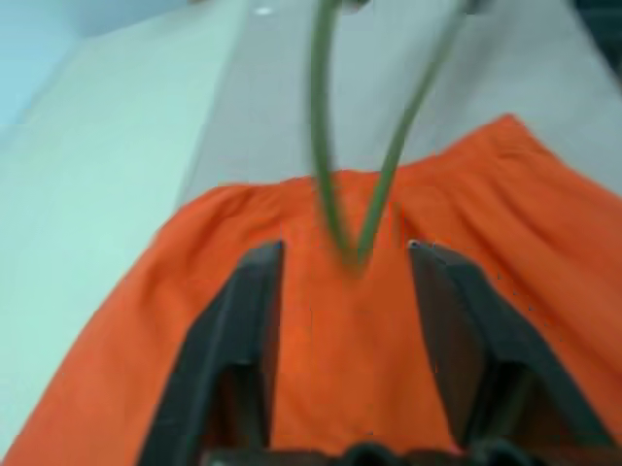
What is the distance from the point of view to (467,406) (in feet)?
0.227

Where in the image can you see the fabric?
[341, 368]

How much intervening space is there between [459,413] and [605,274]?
0.587 ft

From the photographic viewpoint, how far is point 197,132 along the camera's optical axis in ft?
1.461

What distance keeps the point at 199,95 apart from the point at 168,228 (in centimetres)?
24.6

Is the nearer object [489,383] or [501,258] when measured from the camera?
[489,383]

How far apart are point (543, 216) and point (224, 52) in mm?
474

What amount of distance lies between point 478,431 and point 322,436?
0.512 ft

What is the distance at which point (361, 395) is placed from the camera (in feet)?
0.688

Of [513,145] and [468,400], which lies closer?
[468,400]

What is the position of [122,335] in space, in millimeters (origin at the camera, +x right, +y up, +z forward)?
(-139, -76, 280)

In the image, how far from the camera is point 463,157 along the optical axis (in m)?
0.273

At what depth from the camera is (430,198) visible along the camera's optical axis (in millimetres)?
259

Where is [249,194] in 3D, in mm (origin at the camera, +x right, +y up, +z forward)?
(-50, 30, 305)

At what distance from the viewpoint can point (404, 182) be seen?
27.8 centimetres

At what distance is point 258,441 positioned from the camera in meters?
0.070

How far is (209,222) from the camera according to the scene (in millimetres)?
300

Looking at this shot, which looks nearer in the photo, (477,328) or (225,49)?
(477,328)
